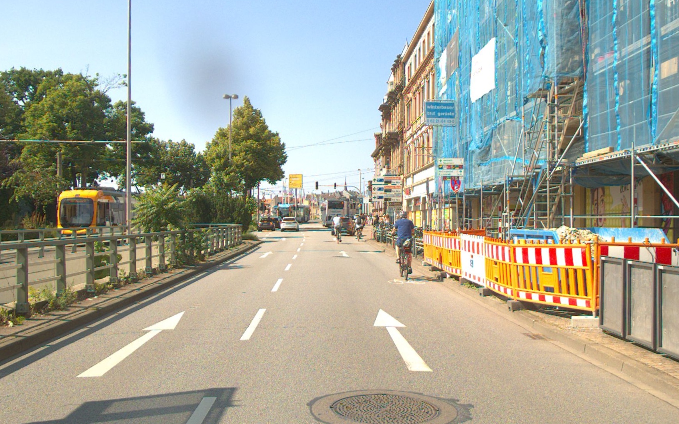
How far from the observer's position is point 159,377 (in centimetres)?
675

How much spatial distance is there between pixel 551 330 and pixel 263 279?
960 cm

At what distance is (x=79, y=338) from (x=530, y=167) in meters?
12.0

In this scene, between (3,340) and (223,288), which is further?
(223,288)

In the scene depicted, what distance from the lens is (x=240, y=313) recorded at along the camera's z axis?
11.2m

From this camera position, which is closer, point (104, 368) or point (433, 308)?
point (104, 368)

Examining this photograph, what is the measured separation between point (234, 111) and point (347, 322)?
211ft

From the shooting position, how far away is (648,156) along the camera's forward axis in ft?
42.7

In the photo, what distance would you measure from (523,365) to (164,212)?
1705 cm

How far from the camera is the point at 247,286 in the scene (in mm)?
16034

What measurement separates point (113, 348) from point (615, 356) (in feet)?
19.5

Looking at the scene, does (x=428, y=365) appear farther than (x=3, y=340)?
No

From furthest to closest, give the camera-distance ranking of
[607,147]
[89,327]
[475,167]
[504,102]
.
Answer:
[475,167] → [504,102] → [607,147] → [89,327]

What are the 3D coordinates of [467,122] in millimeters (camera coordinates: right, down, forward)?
(5428, -3616, 28547)

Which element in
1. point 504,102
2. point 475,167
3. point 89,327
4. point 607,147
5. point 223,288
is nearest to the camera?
point 89,327

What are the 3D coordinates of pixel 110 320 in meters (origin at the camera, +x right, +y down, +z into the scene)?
(-3.75, 1.69, 10.98)

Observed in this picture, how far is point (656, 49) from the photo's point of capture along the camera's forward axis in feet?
41.4

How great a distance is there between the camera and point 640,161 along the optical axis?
41.5 ft

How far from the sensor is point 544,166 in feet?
52.5

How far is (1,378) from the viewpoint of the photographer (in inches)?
270

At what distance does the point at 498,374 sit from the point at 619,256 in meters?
3.32

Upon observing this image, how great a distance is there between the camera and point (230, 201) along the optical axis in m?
45.1

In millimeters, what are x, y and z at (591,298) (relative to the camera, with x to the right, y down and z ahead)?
(3577, 1179, 9558)
